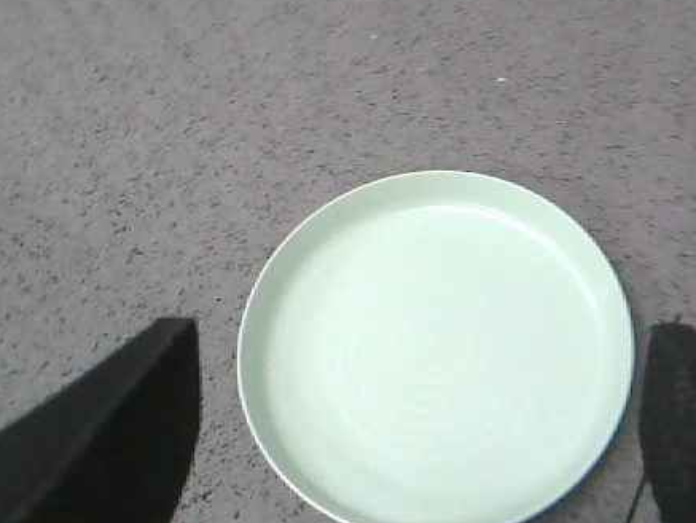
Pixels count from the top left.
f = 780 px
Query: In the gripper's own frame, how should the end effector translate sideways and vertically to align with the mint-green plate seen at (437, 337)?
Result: right: 5 mm, down: 143 mm
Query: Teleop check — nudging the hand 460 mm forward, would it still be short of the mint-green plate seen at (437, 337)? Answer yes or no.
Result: no
